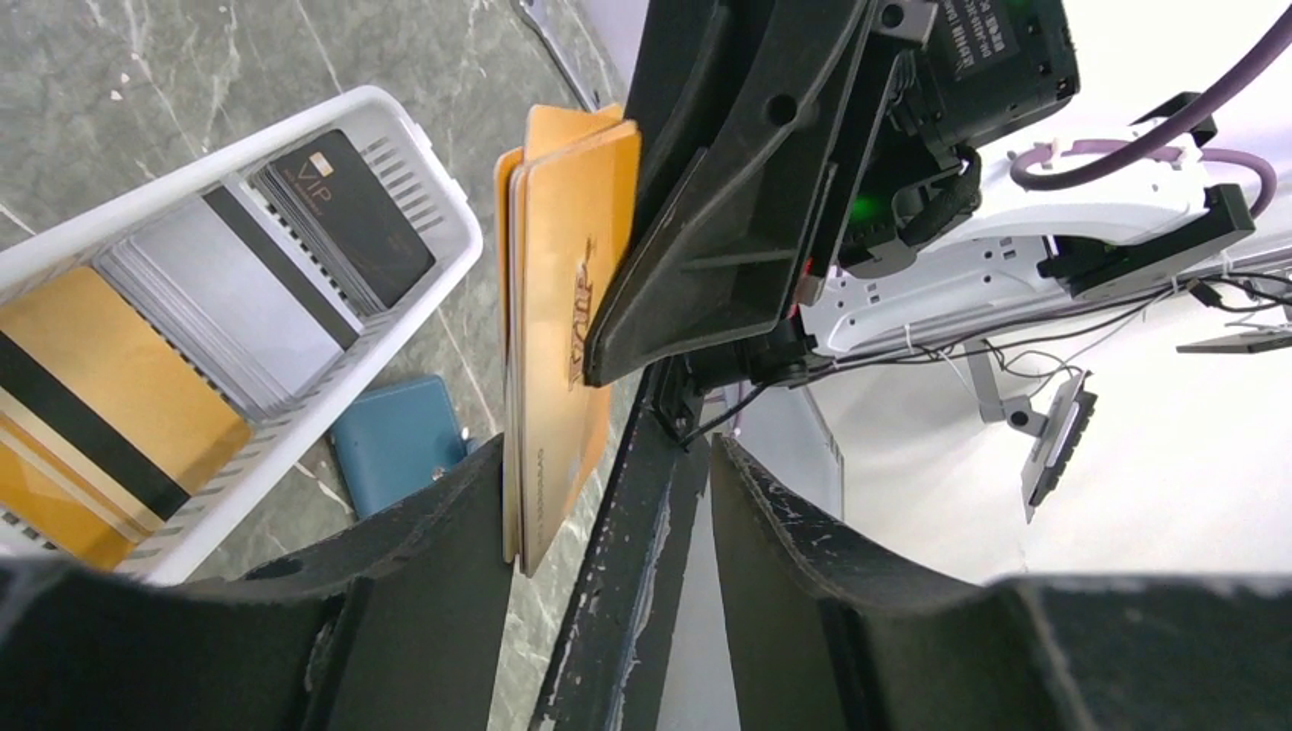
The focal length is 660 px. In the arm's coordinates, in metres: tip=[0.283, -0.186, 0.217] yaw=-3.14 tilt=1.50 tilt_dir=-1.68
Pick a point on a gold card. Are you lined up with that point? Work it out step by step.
Gold card: at (581, 183)
Where the gripper would land if lowered straight down: (585, 455)
Gap right in the image ≈ -0.044 m
Gap up in the image ≈ 0.032 m
Image right, in the arm's axes = (cos(yaw), sin(yaw)) = (cos(-3.14), sin(-3.14)) = (-1.000, -0.002)
Image up, in the arm's axes = (-sin(yaw), cos(yaw)) = (0.002, -1.000)
Move = gap right · image right + gap up · image up = -0.044 · (-1.000, -0.002) + 0.032 · (0.002, -1.000) = (0.044, -0.032) m
New position = tip + move = (0.283, -0.186) + (0.044, -0.032) = (0.327, -0.218) m
Length of the move = √(0.044² + (-0.032)²) = 0.054 m
Lined up (within 0.02 m)? 0.054 ≥ 0.02, so no
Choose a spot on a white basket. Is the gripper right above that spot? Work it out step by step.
White basket: at (364, 113)
Where the gripper would land if lowered straight down: (585, 455)
Gap right in the image ≈ -0.008 m
Gap up in the image ≈ 0.231 m
Image right, in the arm's axes = (cos(yaw), sin(yaw)) = (cos(-3.14), sin(-3.14)) = (-1.000, -0.002)
Image up, in the arm's axes = (-sin(yaw), cos(yaw)) = (0.002, -1.000)
Move = gap right · image right + gap up · image up = -0.008 · (-1.000, -0.002) + 0.231 · (0.002, -1.000) = (0.008, -0.231) m
New position = tip + move = (0.283, -0.186) + (0.008, -0.231) = (0.291, -0.417) m
Length of the move = √(0.008² + (-0.231)²) = 0.231 m
Lined up (within 0.02 m)? 0.231 ≥ 0.02, so no
